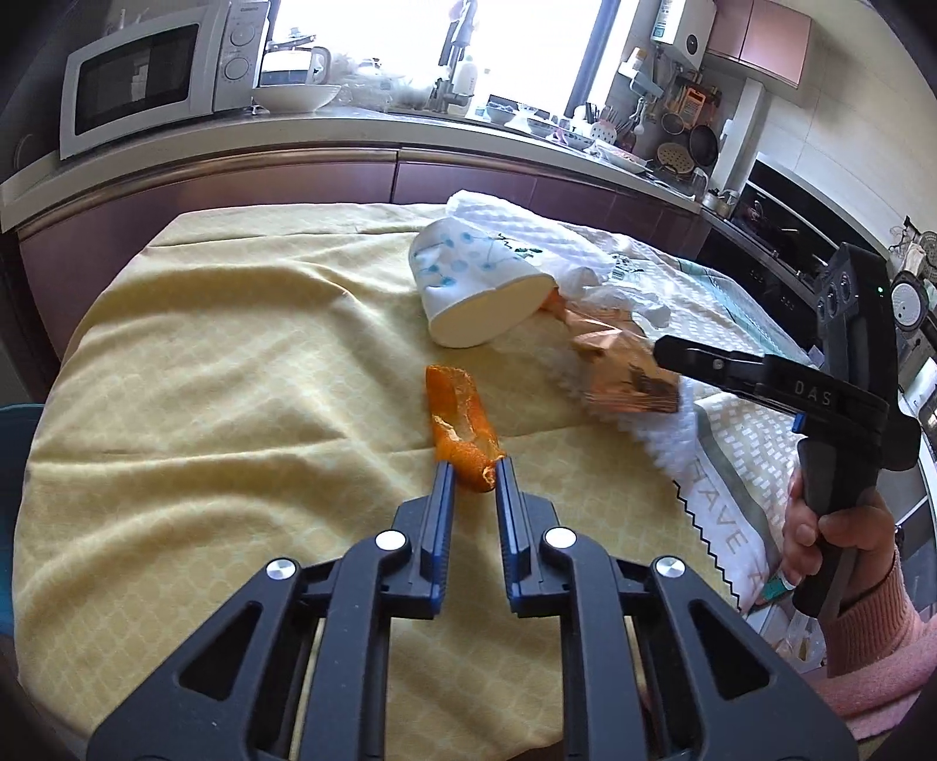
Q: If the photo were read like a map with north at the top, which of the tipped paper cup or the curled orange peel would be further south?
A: The curled orange peel.
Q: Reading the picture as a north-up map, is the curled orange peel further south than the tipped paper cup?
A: Yes.
